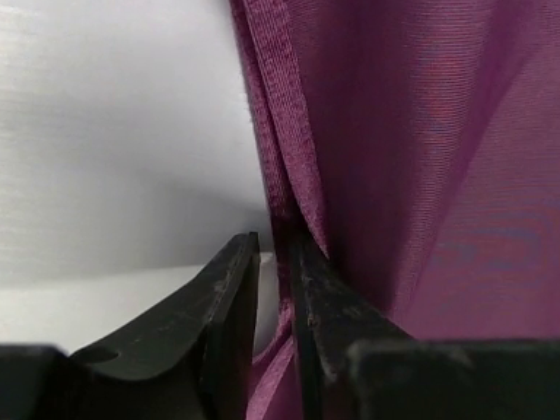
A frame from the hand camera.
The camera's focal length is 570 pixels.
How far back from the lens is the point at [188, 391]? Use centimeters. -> 6.5
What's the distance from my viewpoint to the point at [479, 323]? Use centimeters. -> 18.5
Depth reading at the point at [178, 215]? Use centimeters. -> 14.0
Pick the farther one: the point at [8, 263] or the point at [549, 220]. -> point at [549, 220]
